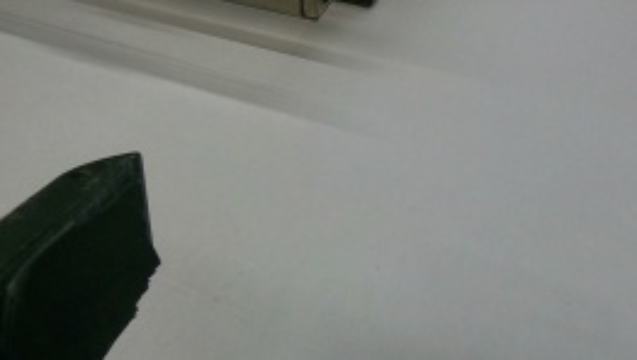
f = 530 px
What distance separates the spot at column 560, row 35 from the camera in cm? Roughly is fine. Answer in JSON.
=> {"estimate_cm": 27}
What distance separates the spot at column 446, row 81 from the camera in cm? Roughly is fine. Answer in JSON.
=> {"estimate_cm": 24}
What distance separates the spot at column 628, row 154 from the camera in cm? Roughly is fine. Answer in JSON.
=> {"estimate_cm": 21}
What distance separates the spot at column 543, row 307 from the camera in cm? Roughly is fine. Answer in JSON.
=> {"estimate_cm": 16}
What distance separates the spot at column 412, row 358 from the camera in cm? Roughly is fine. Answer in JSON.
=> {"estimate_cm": 15}
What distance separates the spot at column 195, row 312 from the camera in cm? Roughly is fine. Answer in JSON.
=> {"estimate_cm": 17}
